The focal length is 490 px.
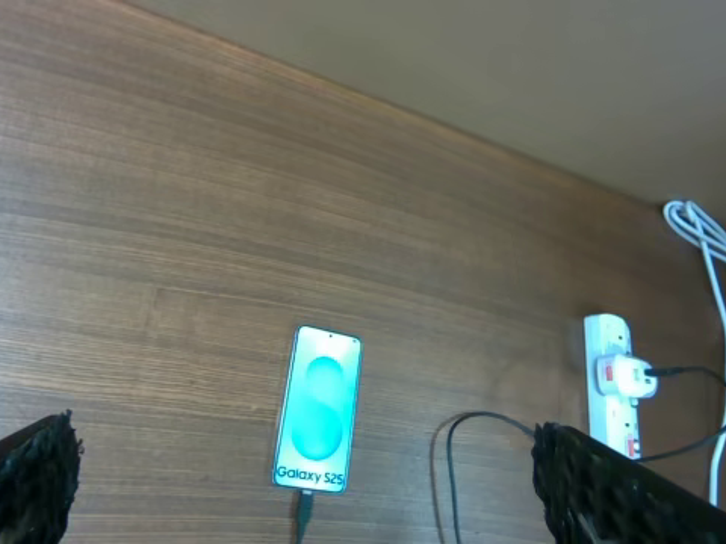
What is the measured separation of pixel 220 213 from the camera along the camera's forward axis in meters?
0.47

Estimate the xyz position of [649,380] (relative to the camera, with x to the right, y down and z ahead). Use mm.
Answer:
(338, 129, 611)

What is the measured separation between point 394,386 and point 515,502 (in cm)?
19.0

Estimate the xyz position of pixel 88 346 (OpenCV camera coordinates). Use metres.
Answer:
(-0.225, 0.062, 0.382)

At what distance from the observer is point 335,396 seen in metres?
0.47

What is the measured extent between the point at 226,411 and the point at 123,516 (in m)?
0.11

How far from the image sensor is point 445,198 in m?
0.61

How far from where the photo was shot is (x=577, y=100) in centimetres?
60.0

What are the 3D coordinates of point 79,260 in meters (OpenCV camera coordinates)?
(-0.242, -0.010, 0.395)

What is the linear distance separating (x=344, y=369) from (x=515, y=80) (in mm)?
377

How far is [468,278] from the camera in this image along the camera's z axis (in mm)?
597

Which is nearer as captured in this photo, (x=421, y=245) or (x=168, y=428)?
(x=168, y=428)

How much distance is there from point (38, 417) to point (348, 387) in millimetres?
265

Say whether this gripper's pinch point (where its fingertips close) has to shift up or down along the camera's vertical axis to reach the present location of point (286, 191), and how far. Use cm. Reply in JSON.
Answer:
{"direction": "up", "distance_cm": 11.9}

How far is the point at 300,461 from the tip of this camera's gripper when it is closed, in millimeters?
371

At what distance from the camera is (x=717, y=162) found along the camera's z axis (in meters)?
0.71

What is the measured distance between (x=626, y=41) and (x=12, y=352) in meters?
0.63

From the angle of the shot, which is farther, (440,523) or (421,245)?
(421,245)

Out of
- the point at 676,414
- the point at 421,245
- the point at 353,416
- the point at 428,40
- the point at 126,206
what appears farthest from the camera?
the point at 676,414

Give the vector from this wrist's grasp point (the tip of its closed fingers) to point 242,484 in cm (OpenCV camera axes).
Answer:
(-9.4, 14.9, 31.8)

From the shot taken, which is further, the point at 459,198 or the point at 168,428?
the point at 459,198

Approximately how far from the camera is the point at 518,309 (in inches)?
24.54

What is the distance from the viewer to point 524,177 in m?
0.69

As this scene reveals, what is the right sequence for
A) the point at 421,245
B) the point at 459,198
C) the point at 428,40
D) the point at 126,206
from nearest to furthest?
the point at 126,206
the point at 428,40
the point at 421,245
the point at 459,198

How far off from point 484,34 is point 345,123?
171 millimetres

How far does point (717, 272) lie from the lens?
859mm

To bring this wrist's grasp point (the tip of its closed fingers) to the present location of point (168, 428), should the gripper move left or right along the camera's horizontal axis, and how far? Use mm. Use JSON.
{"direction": "left", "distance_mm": 153}
